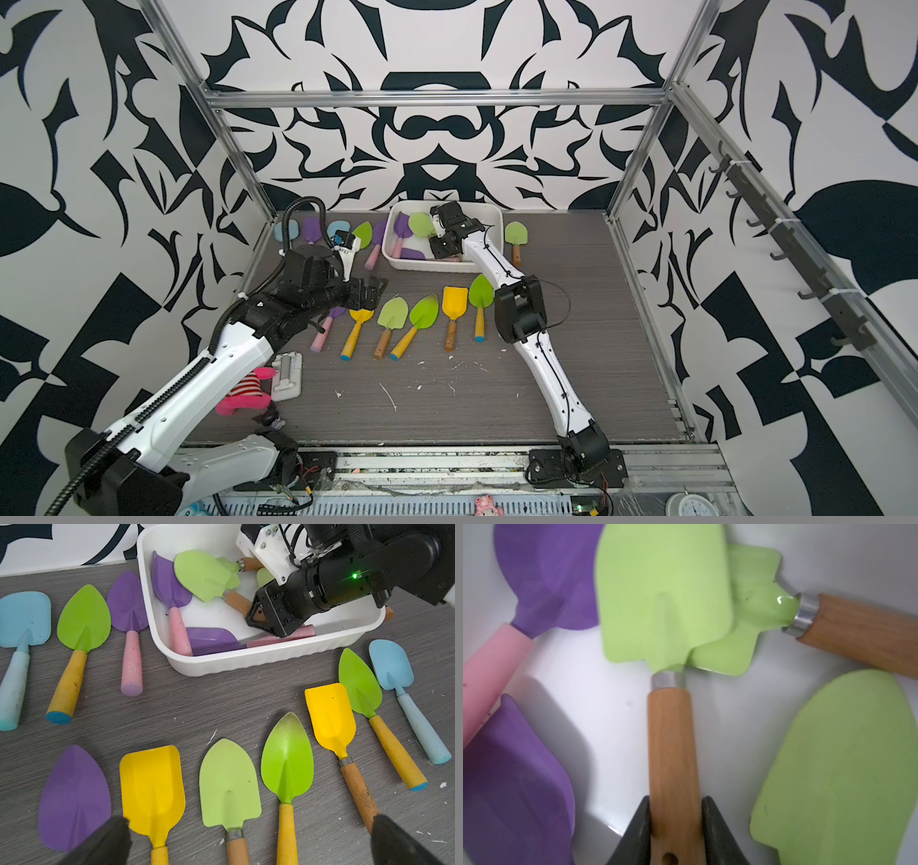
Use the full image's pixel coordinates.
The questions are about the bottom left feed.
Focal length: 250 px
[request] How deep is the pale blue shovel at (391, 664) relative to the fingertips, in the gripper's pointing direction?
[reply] 339 millimetres forward.
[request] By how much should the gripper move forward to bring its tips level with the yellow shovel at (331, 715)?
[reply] The yellow shovel at (331, 715) is 249 millimetres ahead.
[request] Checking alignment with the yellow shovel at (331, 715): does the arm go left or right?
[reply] Easy: right.
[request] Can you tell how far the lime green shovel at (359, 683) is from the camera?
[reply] That's 405 millimetres.
